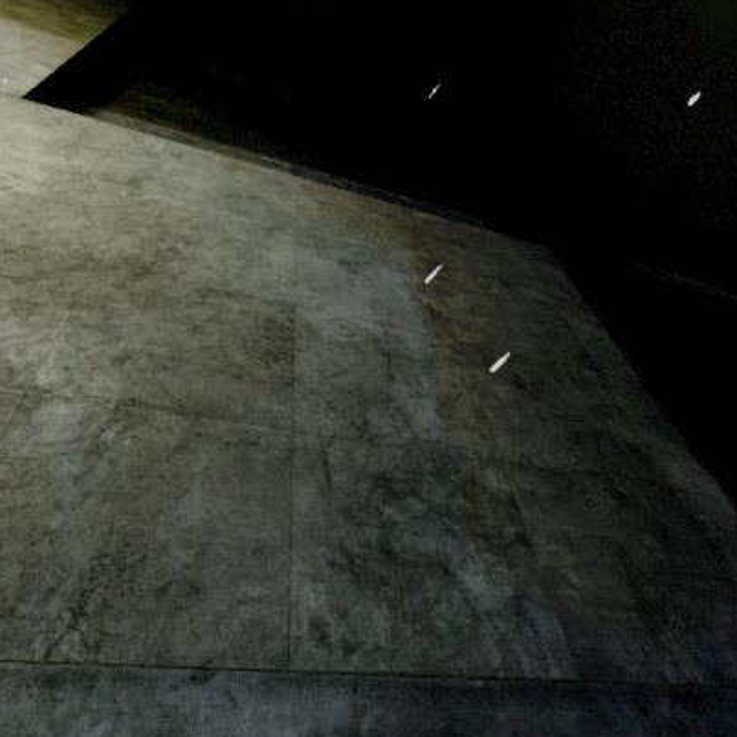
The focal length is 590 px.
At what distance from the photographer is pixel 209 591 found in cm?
228

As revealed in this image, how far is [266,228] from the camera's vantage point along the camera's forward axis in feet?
16.1

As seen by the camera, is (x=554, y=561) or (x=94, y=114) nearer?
(x=554, y=561)

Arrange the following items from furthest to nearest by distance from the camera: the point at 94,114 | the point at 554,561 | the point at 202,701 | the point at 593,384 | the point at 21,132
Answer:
the point at 94,114 → the point at 21,132 → the point at 593,384 → the point at 554,561 → the point at 202,701

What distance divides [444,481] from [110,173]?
369 cm

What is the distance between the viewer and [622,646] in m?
2.63

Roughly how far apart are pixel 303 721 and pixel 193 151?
17.0 feet

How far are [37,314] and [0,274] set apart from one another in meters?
0.42

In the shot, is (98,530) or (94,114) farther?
(94,114)

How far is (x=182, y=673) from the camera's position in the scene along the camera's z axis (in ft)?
6.53

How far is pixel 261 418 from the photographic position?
3112mm

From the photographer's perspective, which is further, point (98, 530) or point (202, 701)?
point (98, 530)

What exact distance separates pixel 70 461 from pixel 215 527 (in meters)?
0.69

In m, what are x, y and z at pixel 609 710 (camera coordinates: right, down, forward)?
(0.99, 1.40, 2.33)

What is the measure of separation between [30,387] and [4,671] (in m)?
1.36

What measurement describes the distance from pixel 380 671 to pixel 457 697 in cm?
31

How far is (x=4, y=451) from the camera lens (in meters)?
2.50

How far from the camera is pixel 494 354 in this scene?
441 cm

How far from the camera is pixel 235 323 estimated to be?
3718 mm

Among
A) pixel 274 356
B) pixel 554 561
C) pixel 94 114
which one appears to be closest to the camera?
pixel 554 561

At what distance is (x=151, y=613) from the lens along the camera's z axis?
215cm

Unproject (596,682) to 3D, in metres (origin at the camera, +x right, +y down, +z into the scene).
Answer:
(0.97, 1.34, 2.43)

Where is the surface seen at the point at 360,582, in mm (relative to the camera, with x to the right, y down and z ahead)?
(-31, 918, 2502)
